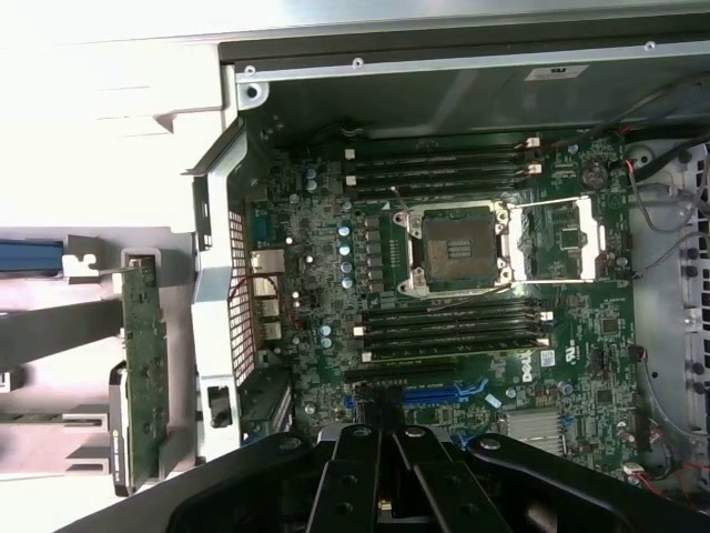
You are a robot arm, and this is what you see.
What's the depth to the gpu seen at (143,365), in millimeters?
308
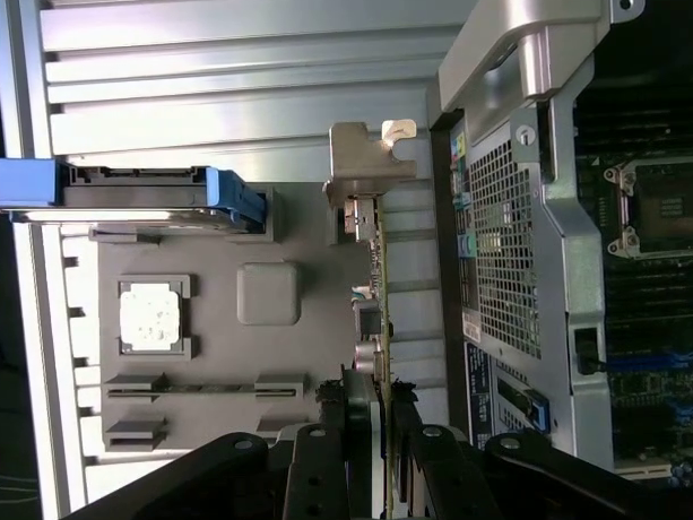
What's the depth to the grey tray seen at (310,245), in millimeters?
346
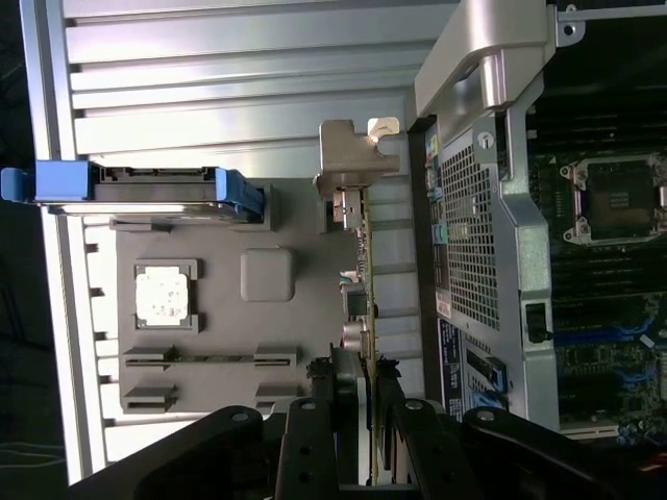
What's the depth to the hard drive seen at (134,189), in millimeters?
212
